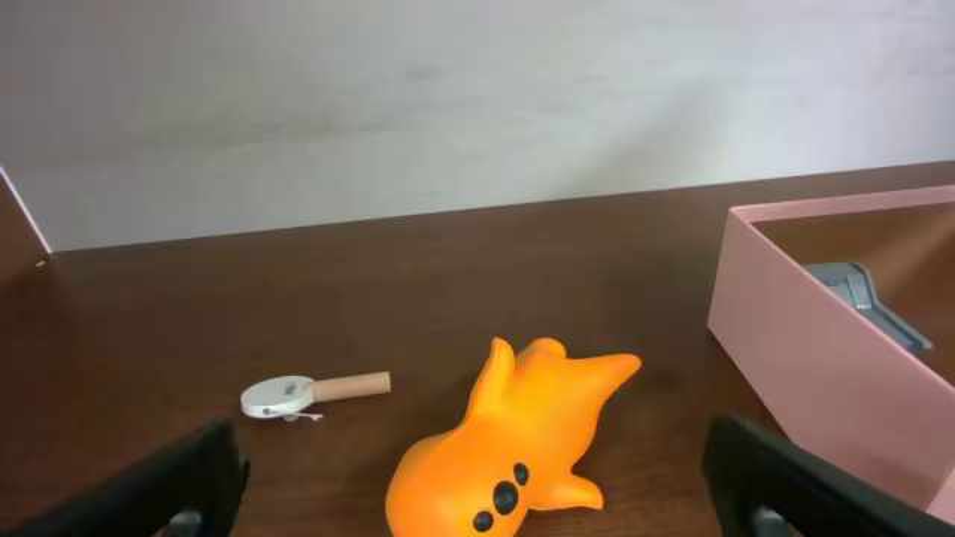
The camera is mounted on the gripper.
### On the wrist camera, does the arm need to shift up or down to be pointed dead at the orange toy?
Down, as the camera sees it.

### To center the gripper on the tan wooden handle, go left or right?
Left, I think.

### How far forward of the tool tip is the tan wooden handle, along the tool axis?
The tan wooden handle: 7.8 inches.

